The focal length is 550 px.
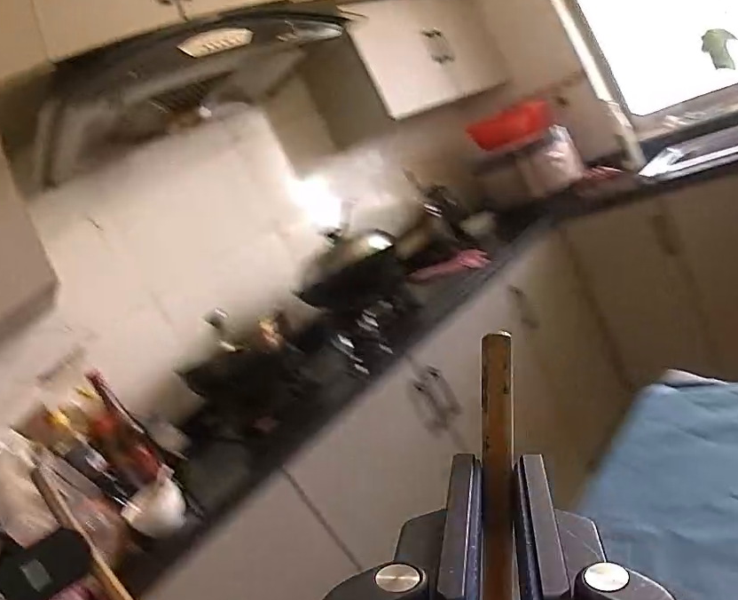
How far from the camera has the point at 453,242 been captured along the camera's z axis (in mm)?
1876

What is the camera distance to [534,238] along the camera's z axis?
5.087ft

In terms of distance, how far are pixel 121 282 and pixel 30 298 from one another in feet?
1.33

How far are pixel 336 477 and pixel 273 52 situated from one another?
104.4 cm

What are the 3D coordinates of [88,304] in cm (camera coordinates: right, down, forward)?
(-74.8, 0.3, 130.2)

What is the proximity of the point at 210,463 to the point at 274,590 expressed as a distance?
31.3 centimetres

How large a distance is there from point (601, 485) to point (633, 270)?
119.8 cm

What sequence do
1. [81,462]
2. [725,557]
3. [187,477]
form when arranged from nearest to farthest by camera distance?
[725,557], [81,462], [187,477]

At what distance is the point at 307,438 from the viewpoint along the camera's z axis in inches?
39.88

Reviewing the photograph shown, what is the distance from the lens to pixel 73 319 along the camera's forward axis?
4.177 feet

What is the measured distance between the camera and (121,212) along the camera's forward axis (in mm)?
1393

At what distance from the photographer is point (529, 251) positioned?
152.6cm

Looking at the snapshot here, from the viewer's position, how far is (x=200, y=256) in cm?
151.7

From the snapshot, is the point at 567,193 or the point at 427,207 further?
the point at 427,207

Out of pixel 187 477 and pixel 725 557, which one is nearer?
pixel 725 557

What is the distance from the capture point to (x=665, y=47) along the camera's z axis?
5.470 ft

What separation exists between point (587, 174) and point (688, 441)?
149.3 centimetres

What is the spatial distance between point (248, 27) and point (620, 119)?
1.27 metres

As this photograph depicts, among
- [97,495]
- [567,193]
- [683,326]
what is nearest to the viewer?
[97,495]

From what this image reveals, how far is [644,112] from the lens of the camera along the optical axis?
6.088 ft

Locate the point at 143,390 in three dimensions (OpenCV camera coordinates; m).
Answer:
(-0.611, 0.226, 1.353)

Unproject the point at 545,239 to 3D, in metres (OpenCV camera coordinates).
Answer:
(0.531, -0.188, 1.583)

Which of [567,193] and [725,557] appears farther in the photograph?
[567,193]
